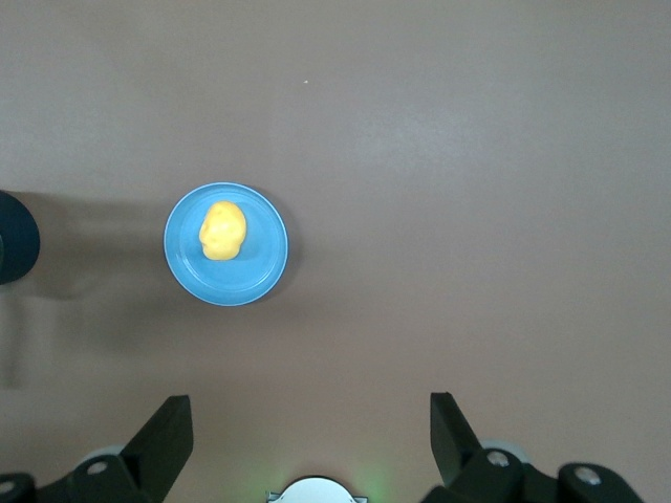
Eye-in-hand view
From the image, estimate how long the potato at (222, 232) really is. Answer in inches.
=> 3.7 in
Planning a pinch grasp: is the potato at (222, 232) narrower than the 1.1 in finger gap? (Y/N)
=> N
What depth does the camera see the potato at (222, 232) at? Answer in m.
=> 0.610 m
